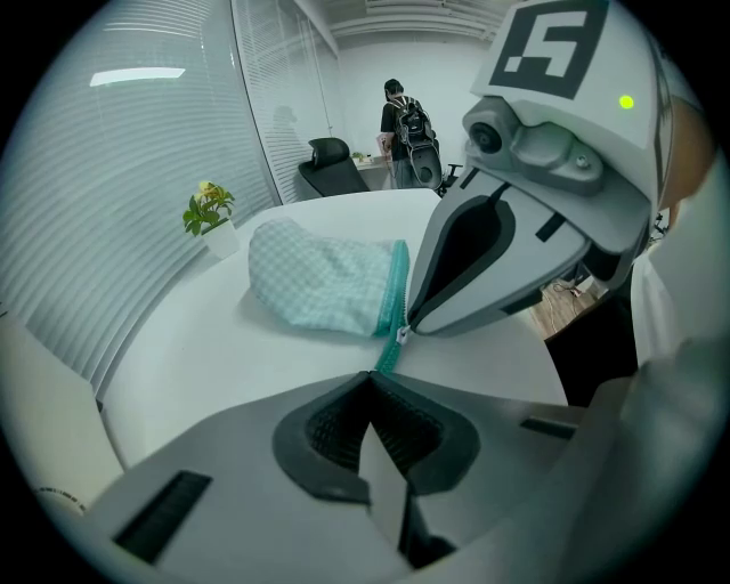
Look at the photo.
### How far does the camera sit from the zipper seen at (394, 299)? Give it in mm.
143 mm

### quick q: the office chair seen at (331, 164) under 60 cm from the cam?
nope

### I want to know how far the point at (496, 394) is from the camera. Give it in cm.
9.3 cm

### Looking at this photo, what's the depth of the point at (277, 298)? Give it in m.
0.148 m

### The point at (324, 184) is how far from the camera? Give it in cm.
78.9 cm

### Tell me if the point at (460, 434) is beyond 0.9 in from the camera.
yep

